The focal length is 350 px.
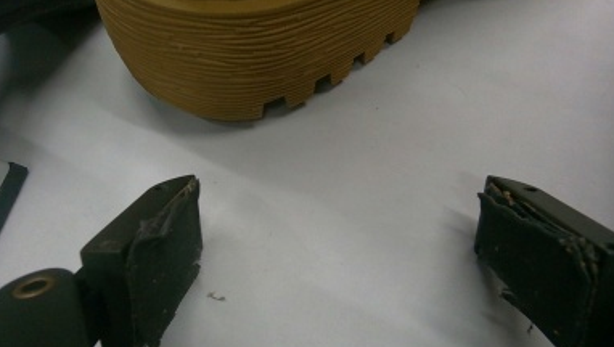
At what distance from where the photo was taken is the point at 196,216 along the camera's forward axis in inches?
3.35

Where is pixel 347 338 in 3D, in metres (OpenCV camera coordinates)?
(0.011, 0.043, 0.090)

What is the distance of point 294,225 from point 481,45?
10.9 cm

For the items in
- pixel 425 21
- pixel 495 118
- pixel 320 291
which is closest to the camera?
pixel 320 291

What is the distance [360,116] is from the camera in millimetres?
126

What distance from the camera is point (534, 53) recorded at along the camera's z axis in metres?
0.141

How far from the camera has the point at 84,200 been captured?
110 mm

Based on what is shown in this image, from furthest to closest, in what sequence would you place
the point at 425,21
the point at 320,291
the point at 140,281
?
the point at 425,21 > the point at 320,291 > the point at 140,281

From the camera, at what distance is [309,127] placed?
0.123 meters

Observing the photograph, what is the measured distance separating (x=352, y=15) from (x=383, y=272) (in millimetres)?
77

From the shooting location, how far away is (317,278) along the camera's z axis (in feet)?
0.320

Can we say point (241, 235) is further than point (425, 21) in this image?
No

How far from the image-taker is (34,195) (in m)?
0.111

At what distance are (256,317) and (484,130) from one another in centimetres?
9.8

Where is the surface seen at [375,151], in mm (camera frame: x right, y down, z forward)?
(23, -7, 118)

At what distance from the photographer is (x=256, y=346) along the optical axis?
0.089 meters

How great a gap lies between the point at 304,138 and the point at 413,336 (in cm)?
6.9

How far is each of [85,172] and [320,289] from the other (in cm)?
8.5

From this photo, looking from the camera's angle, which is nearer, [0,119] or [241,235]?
[241,235]

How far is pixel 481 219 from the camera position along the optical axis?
8.4 centimetres

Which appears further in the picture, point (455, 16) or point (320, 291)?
point (455, 16)

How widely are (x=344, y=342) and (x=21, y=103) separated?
0.462 ft

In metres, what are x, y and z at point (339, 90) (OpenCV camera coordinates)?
(0.012, -0.031, 0.132)
